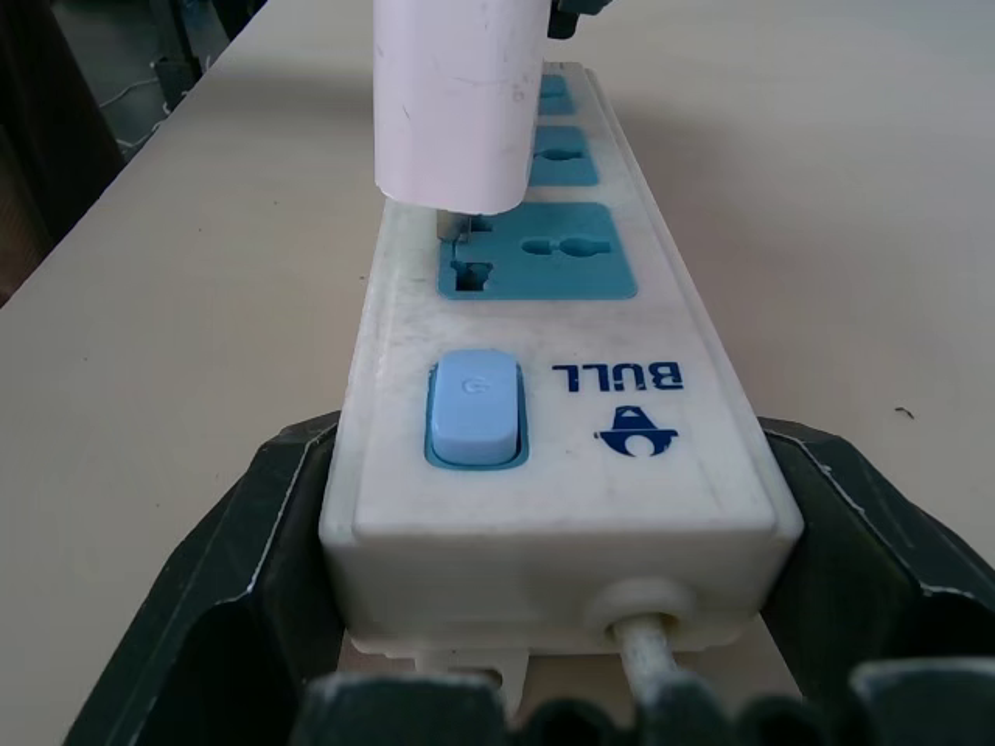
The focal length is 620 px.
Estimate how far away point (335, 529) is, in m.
0.065
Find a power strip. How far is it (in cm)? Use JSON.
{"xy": [535, 389], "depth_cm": 8.1}
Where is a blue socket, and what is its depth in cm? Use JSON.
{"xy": [541, 252], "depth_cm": 11.0}
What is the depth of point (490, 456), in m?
0.071
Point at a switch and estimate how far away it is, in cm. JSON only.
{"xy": [474, 407], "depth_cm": 7.4}
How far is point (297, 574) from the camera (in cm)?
6.3
